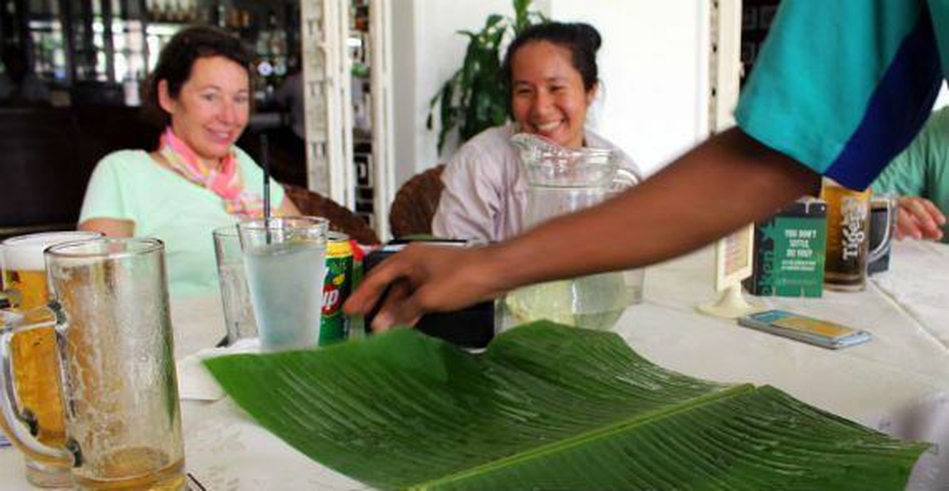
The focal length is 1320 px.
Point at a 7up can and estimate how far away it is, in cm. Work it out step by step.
Location: (337, 288)
Opposite edges: (332, 343), (340, 232)
Size in the image = √((340 − 332)² + (343 − 232)²) = 111 px
Real size ≈ 12.3 cm
Depth = focal length × real size / size in the image = 1320 × 12.3 / 111 = 146.3 cm
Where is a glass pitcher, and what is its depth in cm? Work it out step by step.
Location: (560, 198)
Opposite edges: (565, 148), (575, 325)
Size in the image = √((575 − 565)² + (325 − 148)²) = 177 px
Real size ≈ 21.2 cm
Depth = focal length × real size / size in the image = 1320 × 21.2 / 177 = 158.1 cm
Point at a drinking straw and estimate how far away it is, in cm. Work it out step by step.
Location: (265, 183)
Opposite edges: (263, 133), (268, 243)
Size in the image = √((268 − 263)² + (243 − 133)²) = 110 px
Real size ≈ 12.7 cm
Depth = focal length × real size / size in the image = 1320 × 12.7 / 110 = 152.4 cm
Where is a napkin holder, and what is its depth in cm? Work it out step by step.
Location: (447, 322)
Opposite edges: (375, 250), (488, 342)
Size in the image = √((488 − 375)² + (342 − 250)²) = 146 px
Real size ≈ 16.0 cm
Depth = focal length × real size / size in the image = 1320 × 16.0 / 146 = 144.7 cm
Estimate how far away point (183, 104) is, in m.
2.357
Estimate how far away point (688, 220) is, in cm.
118.7
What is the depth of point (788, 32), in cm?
112.9
